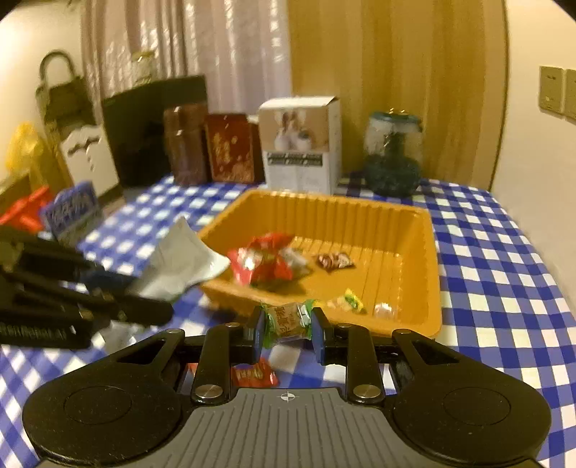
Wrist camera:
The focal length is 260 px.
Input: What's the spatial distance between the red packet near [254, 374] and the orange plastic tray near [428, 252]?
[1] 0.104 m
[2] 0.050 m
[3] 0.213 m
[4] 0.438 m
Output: [3] 0.213 m
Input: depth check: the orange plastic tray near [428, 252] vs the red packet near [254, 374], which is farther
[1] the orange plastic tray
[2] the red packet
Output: [1] the orange plastic tray
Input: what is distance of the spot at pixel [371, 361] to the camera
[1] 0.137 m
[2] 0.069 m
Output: [2] 0.069 m
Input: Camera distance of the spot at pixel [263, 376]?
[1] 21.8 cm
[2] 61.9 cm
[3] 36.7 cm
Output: [1] 21.8 cm
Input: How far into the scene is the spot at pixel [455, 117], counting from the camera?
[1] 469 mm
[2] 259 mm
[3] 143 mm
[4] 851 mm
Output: [1] 469 mm
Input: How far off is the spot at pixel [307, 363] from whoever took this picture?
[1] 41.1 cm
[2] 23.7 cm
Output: [2] 23.7 cm
